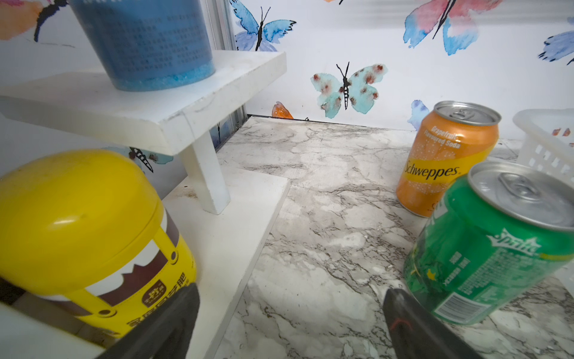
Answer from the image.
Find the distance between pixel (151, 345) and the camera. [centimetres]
7 cm
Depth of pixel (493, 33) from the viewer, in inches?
13 in
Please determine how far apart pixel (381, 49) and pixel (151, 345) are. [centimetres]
48 cm
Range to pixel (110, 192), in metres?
0.10 m
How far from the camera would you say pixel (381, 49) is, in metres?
0.38 m
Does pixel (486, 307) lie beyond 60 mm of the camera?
Yes
